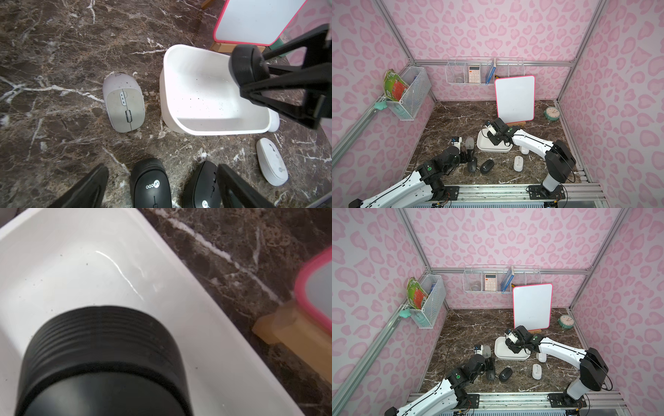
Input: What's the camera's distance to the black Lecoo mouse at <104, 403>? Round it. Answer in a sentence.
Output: It's about 0.07 m away.
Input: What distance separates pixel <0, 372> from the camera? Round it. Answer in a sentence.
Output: I'd estimate 0.18 m.
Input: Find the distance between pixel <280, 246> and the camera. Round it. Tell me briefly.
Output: Somewhere near 0.27 m.
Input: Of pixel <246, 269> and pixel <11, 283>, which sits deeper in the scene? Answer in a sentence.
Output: My answer is pixel <246, 269>.
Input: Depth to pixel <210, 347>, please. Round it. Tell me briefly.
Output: About 0.20 m.
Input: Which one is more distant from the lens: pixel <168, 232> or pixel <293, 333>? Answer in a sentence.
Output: Pixel <168, 232> lies farther out.
